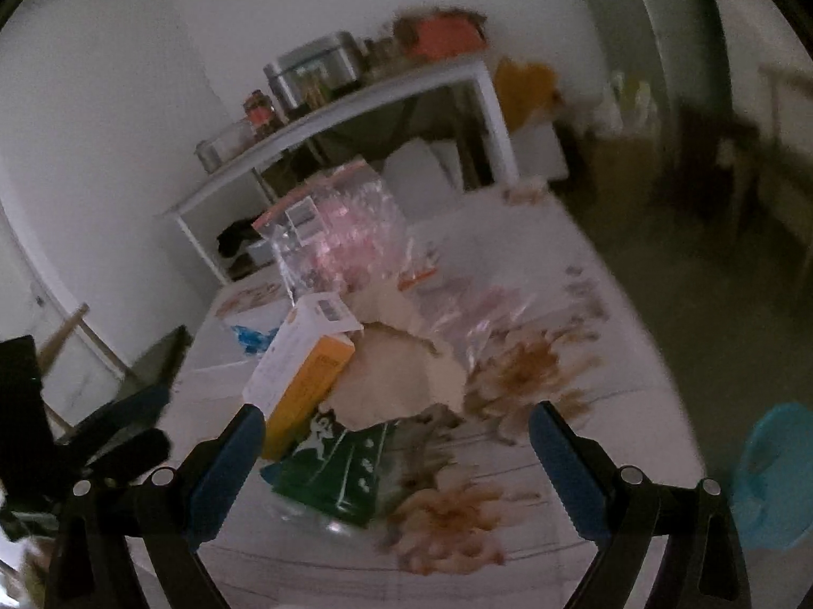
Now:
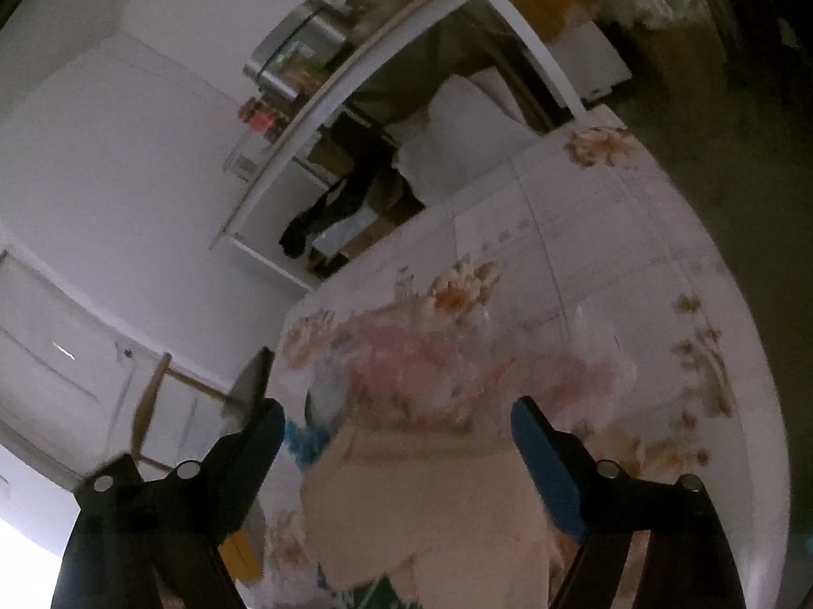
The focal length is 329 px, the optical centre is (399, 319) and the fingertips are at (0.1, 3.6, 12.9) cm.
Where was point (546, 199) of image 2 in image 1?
[476, 221]
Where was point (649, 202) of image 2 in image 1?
[554, 226]
